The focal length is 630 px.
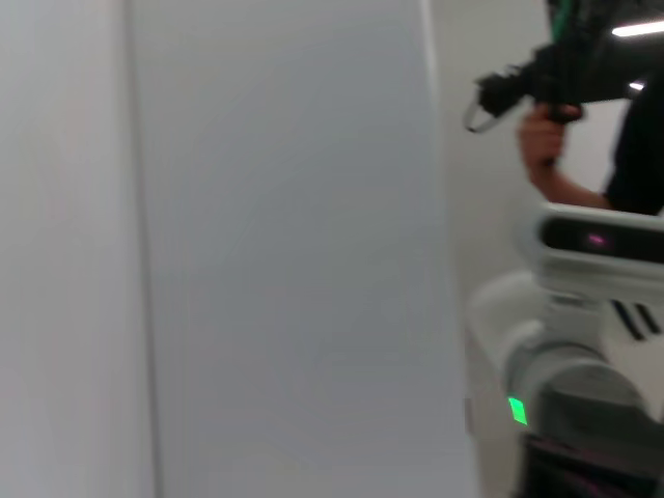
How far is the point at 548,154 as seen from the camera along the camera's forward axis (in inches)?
34.88

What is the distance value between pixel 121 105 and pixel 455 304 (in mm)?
493

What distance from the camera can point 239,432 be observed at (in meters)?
0.792

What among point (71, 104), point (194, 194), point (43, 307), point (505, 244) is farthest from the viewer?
point (505, 244)

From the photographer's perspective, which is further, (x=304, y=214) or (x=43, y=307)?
(x=304, y=214)

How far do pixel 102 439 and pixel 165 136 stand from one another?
0.386 m

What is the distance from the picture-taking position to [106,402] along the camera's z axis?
2.367ft

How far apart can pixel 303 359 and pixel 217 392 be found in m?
0.121

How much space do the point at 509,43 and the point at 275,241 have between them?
1032mm

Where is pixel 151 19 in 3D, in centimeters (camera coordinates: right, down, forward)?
(-22.9, -30.9, 84.6)

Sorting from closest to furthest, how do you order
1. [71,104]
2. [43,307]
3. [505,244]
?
[43,307]
[71,104]
[505,244]

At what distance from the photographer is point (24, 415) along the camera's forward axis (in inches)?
23.06

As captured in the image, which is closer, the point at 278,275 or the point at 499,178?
the point at 278,275

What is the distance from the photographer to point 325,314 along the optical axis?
774 millimetres

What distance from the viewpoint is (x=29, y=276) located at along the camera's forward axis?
61.0 centimetres

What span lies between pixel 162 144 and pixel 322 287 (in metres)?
0.288

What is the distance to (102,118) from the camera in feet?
2.531

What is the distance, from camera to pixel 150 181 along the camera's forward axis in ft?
2.757

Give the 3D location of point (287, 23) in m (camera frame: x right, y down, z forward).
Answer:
(-0.047, -0.287, 0.798)

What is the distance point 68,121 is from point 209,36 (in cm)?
22.7

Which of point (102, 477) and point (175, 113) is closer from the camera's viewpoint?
point (102, 477)

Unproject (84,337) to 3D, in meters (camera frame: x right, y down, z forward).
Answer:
(-0.261, 0.093, 0.691)

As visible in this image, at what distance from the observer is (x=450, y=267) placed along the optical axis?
2.427ft
